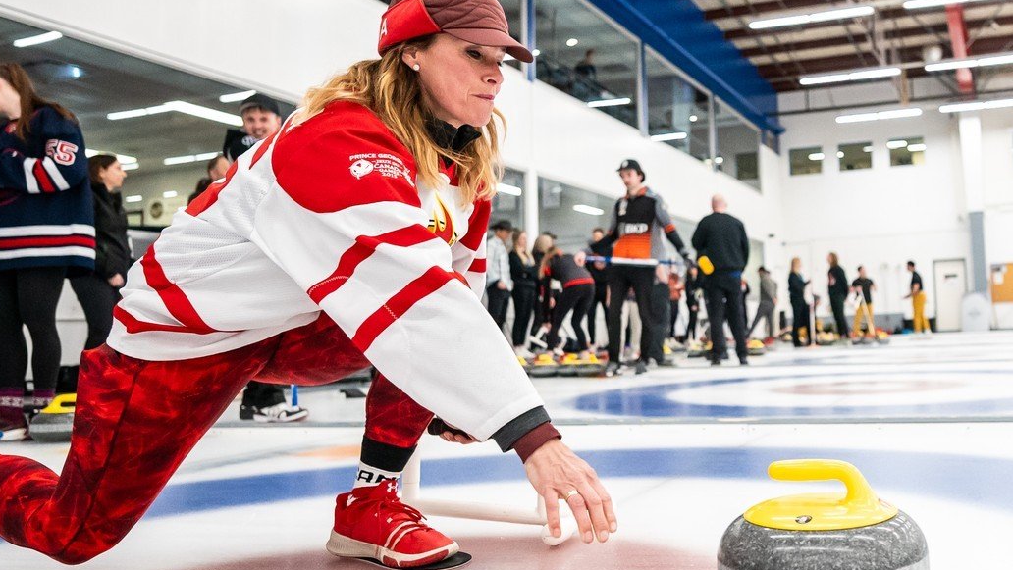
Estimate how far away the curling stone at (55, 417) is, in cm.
371.1
